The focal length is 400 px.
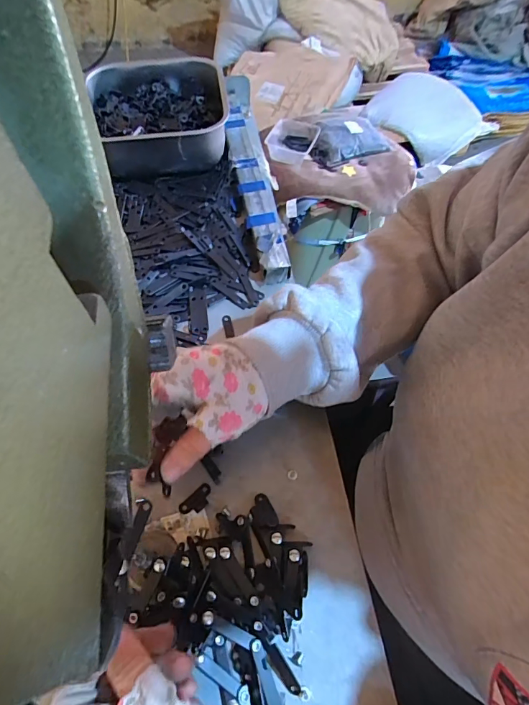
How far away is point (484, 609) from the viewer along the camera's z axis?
0.810 ft

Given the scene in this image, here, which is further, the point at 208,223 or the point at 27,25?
the point at 208,223

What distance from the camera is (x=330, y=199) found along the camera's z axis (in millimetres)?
957

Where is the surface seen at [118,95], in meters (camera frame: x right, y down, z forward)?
(-0.191, -0.334, 0.537)

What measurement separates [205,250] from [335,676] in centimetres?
39.0

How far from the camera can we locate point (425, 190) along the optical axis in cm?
33.9

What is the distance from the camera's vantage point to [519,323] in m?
0.248

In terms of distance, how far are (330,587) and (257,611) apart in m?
0.056

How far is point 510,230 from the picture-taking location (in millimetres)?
252

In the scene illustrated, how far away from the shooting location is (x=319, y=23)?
1.874 m

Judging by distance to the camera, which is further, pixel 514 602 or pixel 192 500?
pixel 192 500

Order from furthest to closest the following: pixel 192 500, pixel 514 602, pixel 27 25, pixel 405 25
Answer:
pixel 405 25
pixel 192 500
pixel 514 602
pixel 27 25

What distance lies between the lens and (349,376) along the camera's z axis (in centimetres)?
29.4

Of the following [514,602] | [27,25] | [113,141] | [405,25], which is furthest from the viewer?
[405,25]

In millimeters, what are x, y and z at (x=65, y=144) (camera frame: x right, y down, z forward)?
(-59, -61, 120)

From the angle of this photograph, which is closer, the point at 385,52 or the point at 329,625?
the point at 329,625

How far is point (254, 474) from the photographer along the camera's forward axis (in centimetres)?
33.1

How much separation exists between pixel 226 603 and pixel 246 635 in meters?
0.023

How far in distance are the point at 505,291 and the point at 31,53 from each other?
248mm

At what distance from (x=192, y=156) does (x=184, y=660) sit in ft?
1.596

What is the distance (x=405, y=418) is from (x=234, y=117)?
18.11 inches

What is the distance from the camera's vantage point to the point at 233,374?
0.865 ft

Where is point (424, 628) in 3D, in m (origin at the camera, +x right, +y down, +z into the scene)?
(0.145, 0.253, 0.364)
